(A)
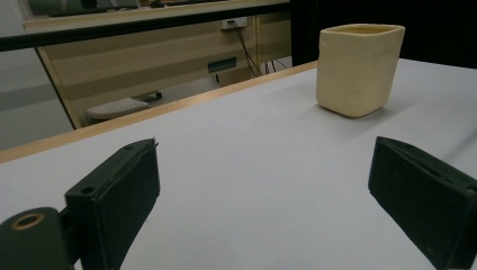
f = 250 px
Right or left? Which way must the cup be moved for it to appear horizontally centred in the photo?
Left

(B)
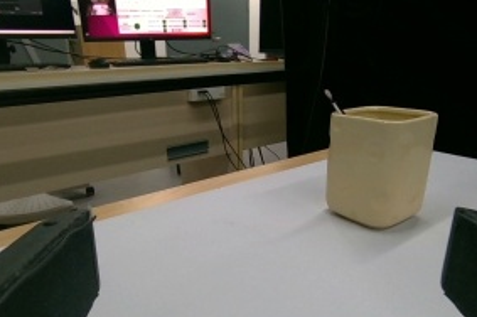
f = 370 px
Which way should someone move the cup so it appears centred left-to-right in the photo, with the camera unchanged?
Left

